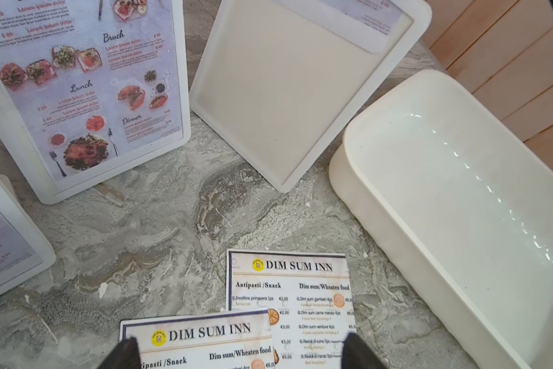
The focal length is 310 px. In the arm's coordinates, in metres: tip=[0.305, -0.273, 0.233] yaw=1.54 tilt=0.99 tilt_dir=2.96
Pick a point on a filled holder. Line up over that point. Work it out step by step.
Filled holder: at (32, 45)
Spot straight below the gripper: (186, 354)
Offset right in the picture ≈ -0.130 m
Offset up in the picture ≈ 0.175 m
Picture right, in the arm's axes = (cos(yaw), sin(yaw)) = (cos(1.54), sin(1.54)) = (0.031, 1.000)
Picture up, in the arm's axes = (-sin(yaw), cos(yaw)) = (-1.000, 0.031)
Move = offset right × picture right + offset up × picture up = -0.130 × (0.031, 1.000) + 0.175 × (-1.000, 0.031) = (-0.179, -0.125) m
New position = tip + move = (0.305, -0.273) + (-0.179, -0.125) = (0.126, -0.398) m
Length of the move = √((-0.179)² + (-0.125)²) = 0.218 m
Already lined up (within 0.02 m)? 0.218 ≥ 0.02, so no
